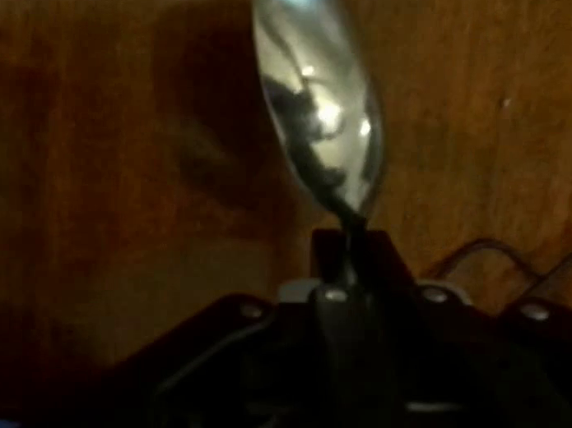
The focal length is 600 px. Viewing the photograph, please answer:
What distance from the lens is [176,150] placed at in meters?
0.18

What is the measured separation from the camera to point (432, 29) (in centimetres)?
20.1

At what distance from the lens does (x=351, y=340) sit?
0.347 feet

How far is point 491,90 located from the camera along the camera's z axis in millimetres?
215

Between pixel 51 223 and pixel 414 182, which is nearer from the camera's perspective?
pixel 51 223

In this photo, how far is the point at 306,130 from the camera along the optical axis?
0.475 ft

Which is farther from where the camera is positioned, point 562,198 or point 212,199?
point 562,198

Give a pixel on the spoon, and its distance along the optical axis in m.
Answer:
(319,89), 0.141 m

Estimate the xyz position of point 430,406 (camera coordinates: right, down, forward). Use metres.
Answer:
(0.024, 0.032, 0.102)

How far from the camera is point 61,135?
0.17 meters

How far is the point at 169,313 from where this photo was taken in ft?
0.63

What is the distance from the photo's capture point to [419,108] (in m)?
0.21

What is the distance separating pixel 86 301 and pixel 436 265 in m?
0.12

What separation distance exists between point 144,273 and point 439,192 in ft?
0.35

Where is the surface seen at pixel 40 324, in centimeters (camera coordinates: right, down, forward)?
(-7.5, 3.4, 17.8)

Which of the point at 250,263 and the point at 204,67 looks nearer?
the point at 204,67

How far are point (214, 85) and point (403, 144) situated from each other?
6.9cm
